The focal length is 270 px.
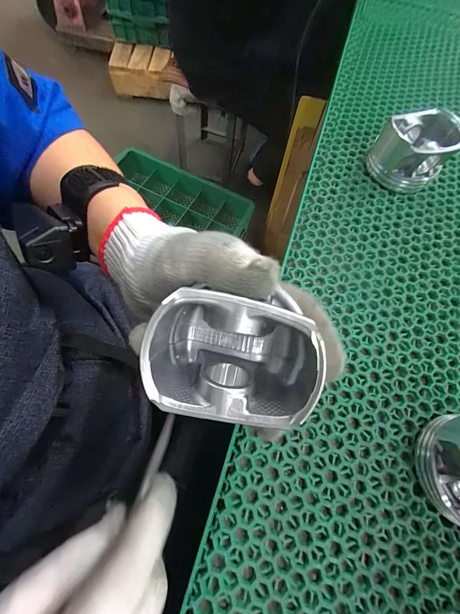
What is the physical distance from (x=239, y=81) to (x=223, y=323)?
2.887ft

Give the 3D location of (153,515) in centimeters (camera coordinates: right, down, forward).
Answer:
(-3.8, 10.4, 13.0)

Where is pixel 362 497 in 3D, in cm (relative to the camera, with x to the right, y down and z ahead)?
(9.5, 13.7, 18.7)

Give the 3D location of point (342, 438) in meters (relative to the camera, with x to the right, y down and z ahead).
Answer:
(0.086, 0.102, 0.201)

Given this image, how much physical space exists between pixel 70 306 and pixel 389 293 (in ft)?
1.116

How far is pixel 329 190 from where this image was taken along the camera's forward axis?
29.7 centimetres

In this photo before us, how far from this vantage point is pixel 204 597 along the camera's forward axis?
0.526ft

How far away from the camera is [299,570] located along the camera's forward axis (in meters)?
0.168

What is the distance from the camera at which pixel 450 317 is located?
0.245 metres

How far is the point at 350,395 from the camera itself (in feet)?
0.707

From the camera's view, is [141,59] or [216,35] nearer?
[216,35]

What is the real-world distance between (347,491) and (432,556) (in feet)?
0.209

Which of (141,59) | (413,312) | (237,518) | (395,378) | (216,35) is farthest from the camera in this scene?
(141,59)

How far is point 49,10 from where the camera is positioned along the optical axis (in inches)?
49.58

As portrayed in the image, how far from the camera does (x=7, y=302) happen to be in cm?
16.4

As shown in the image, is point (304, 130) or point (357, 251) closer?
point (357, 251)

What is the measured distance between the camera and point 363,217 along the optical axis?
286 millimetres

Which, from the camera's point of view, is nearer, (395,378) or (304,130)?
(395,378)

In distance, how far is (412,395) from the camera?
8.54 inches

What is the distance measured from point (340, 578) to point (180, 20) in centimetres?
100.8

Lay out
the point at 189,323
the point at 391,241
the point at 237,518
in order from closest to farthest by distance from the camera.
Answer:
1. the point at 189,323
2. the point at 237,518
3. the point at 391,241

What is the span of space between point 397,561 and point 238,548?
4.21 inches
